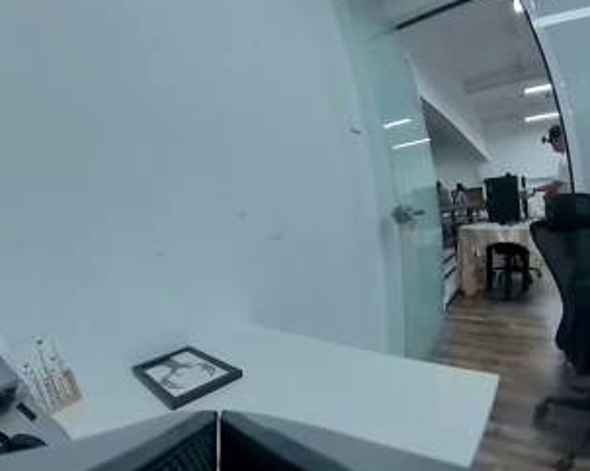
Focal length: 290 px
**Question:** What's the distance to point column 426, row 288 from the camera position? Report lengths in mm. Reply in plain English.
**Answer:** Along the camera's viewing axis, point column 426, row 288 is 1591 mm out.

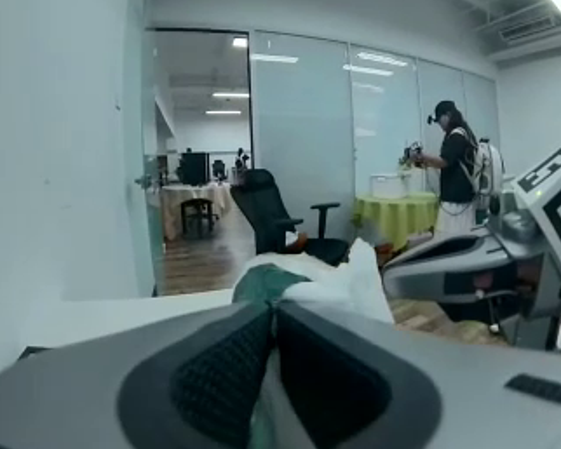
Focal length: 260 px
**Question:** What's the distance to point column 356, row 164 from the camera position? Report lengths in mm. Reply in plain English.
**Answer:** Along the camera's viewing axis, point column 356, row 164 is 2555 mm out.

